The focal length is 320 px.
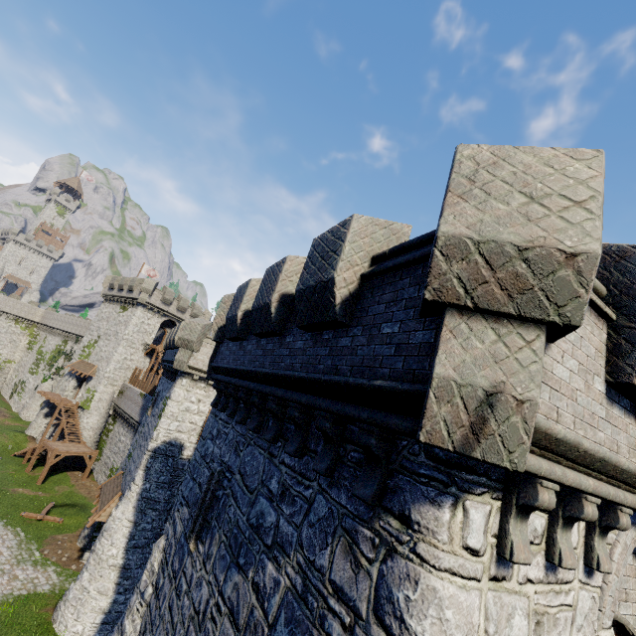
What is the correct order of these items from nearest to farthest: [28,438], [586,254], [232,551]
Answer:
[586,254], [232,551], [28,438]

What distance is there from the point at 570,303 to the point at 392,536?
2.92 meters

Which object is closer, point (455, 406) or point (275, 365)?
point (455, 406)

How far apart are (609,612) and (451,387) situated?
14.5 ft

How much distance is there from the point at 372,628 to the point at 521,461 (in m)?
2.28

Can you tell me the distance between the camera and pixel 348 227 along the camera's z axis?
5.10 metres

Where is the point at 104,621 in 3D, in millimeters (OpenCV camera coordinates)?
(-10966, 15618, 16359)

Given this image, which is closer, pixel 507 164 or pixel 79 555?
pixel 507 164

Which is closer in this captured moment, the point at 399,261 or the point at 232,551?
the point at 399,261

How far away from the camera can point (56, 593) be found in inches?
724

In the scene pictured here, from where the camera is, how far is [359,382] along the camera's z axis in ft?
13.2

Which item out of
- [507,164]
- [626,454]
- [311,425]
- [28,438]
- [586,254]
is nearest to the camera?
[586,254]

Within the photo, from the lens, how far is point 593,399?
3.65 metres

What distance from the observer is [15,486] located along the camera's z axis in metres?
28.3

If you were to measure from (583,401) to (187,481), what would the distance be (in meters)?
10.5

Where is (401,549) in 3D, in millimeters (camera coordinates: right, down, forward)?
(862, 2373, 3266)

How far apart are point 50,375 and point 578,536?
6379cm

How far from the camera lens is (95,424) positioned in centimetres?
3712

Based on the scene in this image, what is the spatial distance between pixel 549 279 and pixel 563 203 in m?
0.76

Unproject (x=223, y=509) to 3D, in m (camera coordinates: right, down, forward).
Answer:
(-2.12, 4.28, 7.11)

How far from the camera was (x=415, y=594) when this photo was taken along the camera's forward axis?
3.02 m

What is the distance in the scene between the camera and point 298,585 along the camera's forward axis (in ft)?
14.0

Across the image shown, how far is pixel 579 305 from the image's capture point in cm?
279
